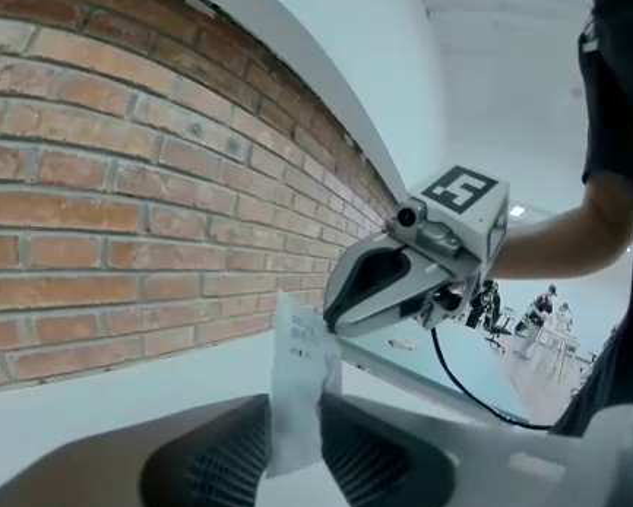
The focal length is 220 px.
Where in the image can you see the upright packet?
(301, 357)

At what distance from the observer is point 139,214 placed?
0.967 ft

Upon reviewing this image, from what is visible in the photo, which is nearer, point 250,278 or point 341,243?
point 250,278

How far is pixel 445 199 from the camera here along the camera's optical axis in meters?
0.18

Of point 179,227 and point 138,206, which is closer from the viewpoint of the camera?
point 138,206

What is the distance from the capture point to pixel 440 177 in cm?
20.0

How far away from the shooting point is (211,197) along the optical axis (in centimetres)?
40.3

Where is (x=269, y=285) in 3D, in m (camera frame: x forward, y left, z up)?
(0.599, 0.131, -0.089)

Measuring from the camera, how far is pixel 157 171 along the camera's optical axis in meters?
0.31

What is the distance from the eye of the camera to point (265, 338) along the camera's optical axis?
585mm

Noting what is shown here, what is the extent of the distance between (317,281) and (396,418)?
762 millimetres

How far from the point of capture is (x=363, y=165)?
940mm

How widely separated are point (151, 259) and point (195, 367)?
0.758 ft

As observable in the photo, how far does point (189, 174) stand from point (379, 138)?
58.5 centimetres

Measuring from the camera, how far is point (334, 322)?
0.15 meters

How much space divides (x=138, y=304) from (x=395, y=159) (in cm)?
93.7

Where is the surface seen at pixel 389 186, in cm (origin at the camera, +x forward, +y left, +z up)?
(111.7, -37.4, 35.0)

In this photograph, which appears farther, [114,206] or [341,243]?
[341,243]
